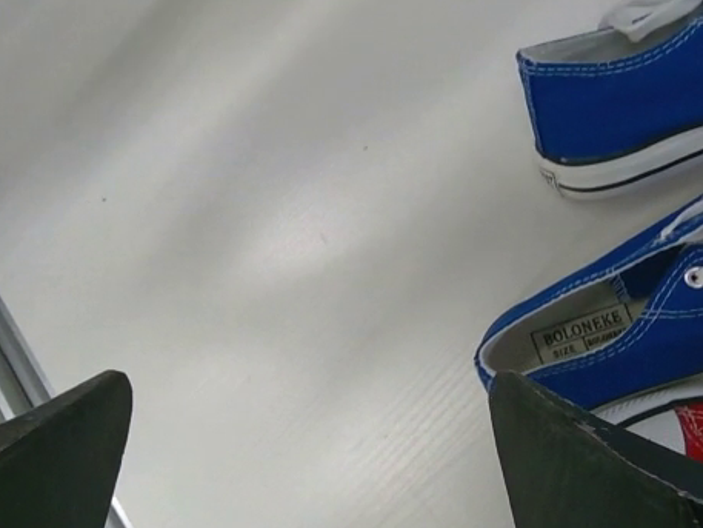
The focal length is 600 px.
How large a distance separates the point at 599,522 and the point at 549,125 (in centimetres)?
25.2

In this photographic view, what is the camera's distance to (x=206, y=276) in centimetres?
43.3

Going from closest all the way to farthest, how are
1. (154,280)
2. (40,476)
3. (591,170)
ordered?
1. (40,476)
2. (591,170)
3. (154,280)

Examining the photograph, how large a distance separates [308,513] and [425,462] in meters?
0.081

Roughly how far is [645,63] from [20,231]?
484mm

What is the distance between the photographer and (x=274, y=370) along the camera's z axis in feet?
1.295

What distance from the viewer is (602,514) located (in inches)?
3.63

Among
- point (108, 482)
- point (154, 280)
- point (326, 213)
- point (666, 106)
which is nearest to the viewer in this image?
point (108, 482)

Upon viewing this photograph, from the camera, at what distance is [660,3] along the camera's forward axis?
28.6 cm

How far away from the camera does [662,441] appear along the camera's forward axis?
0.897ft

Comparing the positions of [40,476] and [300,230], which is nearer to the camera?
[40,476]

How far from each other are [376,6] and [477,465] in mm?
319

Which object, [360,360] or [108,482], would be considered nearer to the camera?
[108,482]

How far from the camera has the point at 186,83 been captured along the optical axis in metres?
0.487

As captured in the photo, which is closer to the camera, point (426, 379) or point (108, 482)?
point (108, 482)

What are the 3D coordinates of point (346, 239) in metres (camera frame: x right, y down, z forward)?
(-0.003, -0.016, 0.402)

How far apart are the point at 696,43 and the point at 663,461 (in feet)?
0.808

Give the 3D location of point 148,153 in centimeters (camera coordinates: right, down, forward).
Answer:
(-16.3, -8.9, 48.4)

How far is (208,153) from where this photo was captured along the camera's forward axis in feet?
1.515

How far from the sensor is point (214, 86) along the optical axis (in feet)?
1.562

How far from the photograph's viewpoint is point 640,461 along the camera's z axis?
0.090m

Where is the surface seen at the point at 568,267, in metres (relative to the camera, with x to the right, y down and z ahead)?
(0.123, 0.002, 0.349)

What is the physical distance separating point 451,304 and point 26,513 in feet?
0.975
